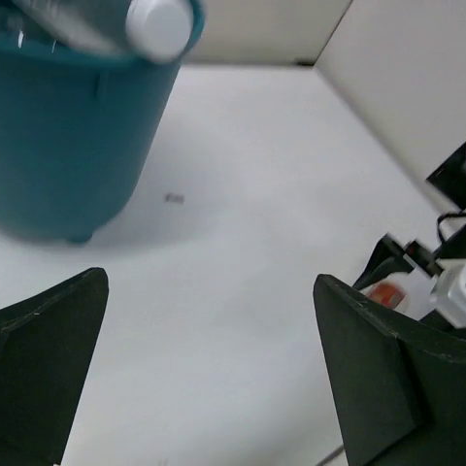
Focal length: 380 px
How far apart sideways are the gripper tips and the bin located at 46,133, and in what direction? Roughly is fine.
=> Roughly 5 in left.
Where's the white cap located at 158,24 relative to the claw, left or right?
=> Left.
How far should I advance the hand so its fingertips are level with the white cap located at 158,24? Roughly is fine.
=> Close to 7 in.
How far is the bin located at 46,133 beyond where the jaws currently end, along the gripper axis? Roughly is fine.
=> Estimated 6 in.
